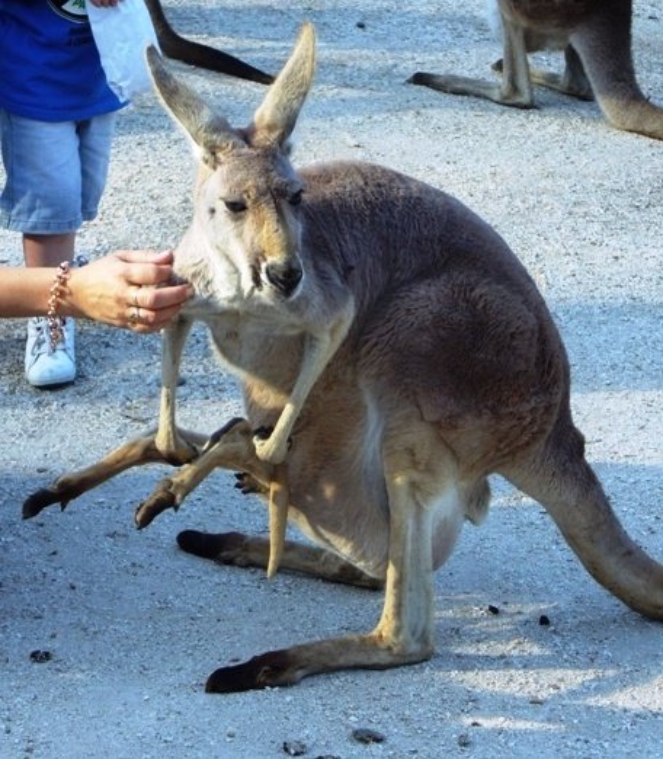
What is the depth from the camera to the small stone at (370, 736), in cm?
285.5
